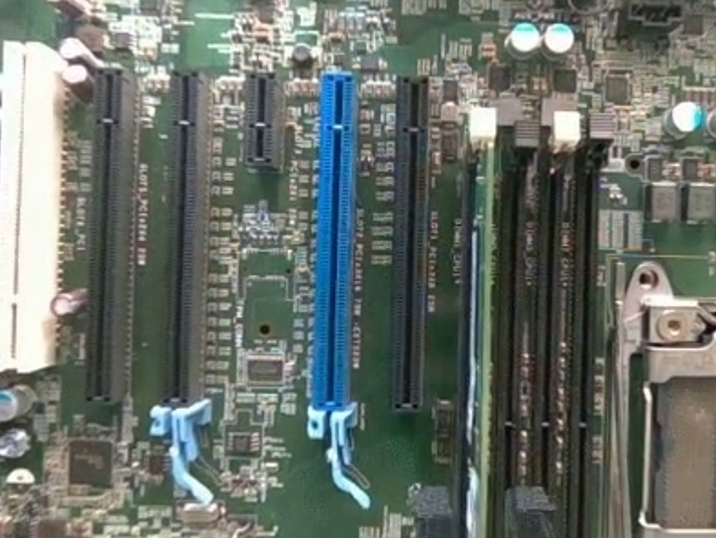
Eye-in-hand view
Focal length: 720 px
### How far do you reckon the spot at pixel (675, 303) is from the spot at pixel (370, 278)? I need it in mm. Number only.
86

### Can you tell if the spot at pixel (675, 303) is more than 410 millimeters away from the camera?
Nope.

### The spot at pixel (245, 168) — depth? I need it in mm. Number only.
208

